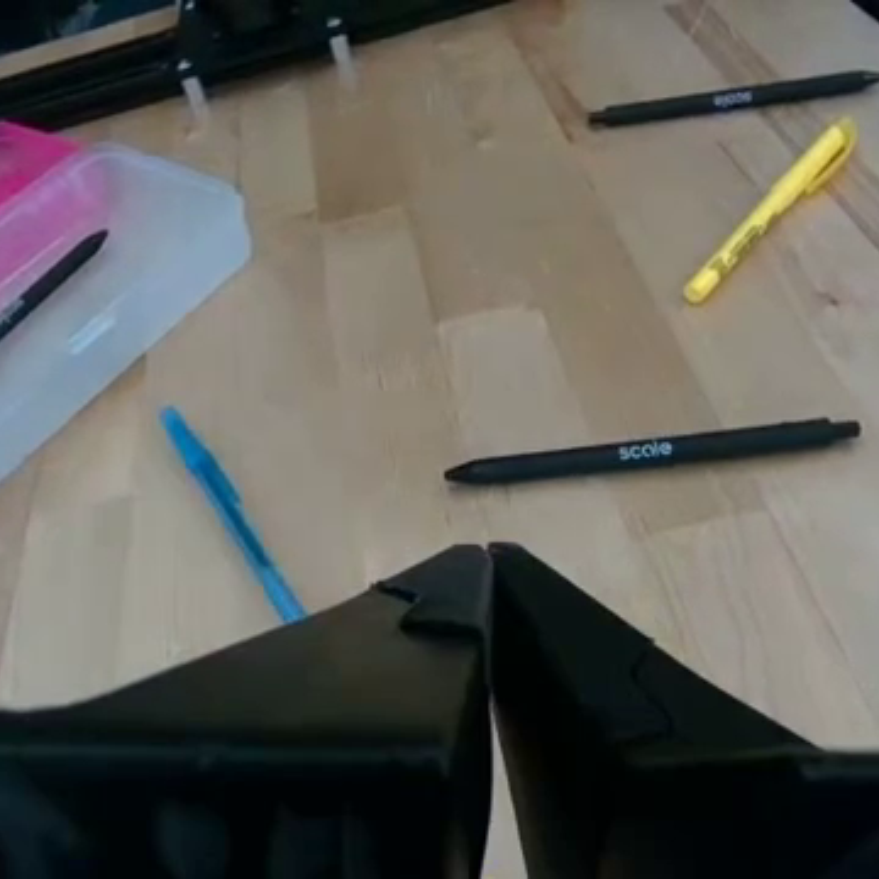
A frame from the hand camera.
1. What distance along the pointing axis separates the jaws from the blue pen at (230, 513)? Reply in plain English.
Something like 7.3 inches.
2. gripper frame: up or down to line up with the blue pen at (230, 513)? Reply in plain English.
Move down.
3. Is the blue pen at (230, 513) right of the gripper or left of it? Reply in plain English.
Left for the blue pen at (230, 513).
